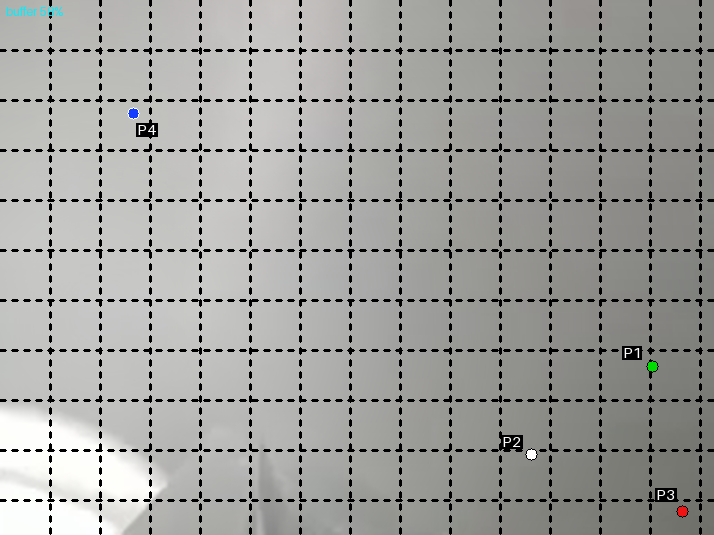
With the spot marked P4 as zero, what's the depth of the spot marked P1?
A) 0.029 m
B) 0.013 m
A) 0.029 m
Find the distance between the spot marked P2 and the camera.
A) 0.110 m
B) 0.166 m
B) 0.166 m
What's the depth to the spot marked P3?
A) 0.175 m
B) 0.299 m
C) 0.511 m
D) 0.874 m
A) 0.175 m
